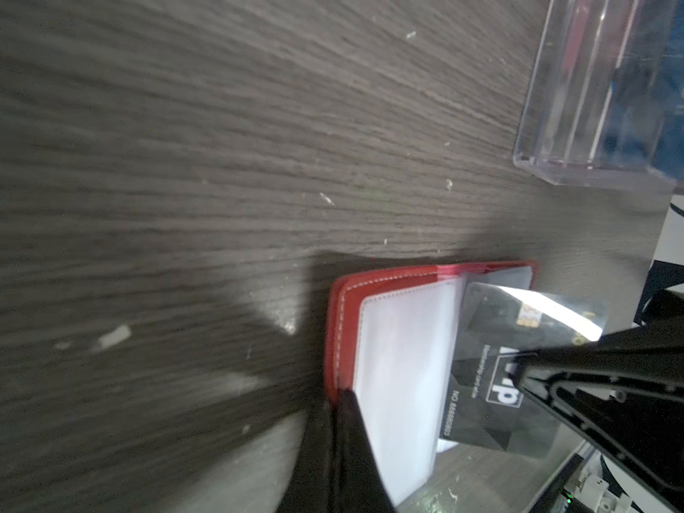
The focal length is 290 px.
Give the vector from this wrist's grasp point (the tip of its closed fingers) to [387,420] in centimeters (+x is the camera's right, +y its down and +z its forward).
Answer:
(2.3, 1.4, 2.3)

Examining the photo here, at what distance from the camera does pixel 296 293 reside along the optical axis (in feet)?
0.290

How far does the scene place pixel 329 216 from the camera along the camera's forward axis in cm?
8.8

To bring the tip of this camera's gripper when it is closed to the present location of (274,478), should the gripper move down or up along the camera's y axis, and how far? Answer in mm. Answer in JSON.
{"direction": "down", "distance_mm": 25}

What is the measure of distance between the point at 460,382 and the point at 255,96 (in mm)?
139

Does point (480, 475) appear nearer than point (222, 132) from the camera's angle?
No

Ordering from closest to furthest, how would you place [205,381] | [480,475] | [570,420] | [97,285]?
1. [97,285]
2. [205,381]
3. [570,420]
4. [480,475]

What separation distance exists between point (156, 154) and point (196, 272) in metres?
0.027

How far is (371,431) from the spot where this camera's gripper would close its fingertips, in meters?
0.029

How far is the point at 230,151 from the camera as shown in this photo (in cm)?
6.7

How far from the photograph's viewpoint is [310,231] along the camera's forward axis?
86 mm

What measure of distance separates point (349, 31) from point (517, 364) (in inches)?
5.49

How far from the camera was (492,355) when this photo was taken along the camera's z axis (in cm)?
13.4

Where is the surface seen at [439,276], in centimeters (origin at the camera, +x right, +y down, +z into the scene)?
(3.9, 0.7, 11.8)

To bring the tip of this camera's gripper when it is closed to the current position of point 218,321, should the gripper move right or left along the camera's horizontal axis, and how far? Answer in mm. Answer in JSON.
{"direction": "left", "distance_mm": 28}

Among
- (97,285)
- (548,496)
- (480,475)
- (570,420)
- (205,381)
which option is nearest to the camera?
(97,285)

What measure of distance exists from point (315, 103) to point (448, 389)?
13.1 cm

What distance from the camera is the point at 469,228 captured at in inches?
5.42

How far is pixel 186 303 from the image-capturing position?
0.228 feet

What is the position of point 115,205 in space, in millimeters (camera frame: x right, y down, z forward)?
(-47, -10, 56)

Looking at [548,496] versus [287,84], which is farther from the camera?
[548,496]

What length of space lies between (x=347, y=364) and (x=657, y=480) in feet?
0.430

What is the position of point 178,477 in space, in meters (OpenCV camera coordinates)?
(-0.046, 0.057, 0.080)

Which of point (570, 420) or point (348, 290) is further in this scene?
point (570, 420)

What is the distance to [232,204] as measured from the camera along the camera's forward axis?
0.230 feet

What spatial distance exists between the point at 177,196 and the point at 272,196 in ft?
0.075

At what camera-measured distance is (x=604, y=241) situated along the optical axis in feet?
0.967
